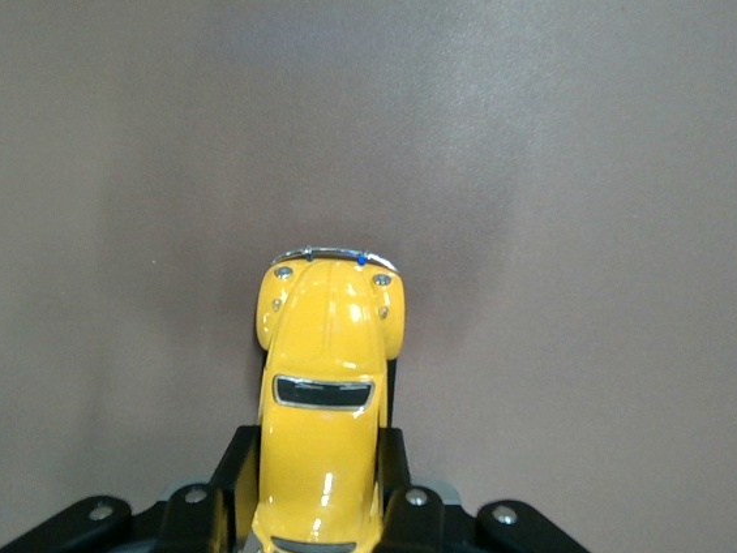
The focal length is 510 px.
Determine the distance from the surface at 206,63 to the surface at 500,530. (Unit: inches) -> about 6.2 in
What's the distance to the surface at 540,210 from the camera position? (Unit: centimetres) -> about 17.3 cm
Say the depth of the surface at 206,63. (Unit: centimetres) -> about 16.3 cm
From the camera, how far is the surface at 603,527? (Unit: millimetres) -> about 187 mm
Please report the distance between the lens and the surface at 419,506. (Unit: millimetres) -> about 113 mm
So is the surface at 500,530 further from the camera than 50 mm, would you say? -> yes
